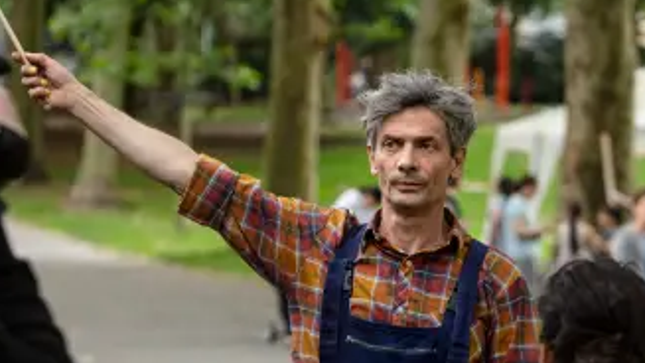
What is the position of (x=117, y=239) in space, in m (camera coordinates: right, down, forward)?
(-2.90, 0.82, 37.03)

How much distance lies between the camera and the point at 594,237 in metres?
21.4

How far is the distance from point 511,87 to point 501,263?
68.1 meters

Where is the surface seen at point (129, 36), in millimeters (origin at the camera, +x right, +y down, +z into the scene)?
(-3270, -2454, 44357)

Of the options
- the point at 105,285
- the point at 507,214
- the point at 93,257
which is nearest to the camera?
the point at 507,214

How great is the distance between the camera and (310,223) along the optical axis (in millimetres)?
5106

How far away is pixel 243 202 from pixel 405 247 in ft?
1.09

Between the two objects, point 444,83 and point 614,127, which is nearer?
point 444,83

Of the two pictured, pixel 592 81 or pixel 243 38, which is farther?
pixel 243 38

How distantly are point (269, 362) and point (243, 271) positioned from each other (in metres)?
11.1

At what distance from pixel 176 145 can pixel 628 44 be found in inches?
807

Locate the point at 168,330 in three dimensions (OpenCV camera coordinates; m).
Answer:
(-1.33, 1.29, 22.66)

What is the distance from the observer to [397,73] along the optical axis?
17.2 feet

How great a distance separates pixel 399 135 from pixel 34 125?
43.4 metres

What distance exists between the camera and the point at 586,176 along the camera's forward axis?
2510 centimetres

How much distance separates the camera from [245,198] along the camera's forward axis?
16.8 ft

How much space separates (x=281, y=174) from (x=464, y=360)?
2511 centimetres

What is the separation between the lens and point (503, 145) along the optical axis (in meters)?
29.7

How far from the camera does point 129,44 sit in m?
45.1

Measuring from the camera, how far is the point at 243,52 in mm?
69424

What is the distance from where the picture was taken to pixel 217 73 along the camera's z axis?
4365 centimetres

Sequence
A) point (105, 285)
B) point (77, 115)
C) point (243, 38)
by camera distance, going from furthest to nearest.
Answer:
point (243, 38)
point (105, 285)
point (77, 115)

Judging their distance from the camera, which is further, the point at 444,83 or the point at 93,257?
the point at 93,257
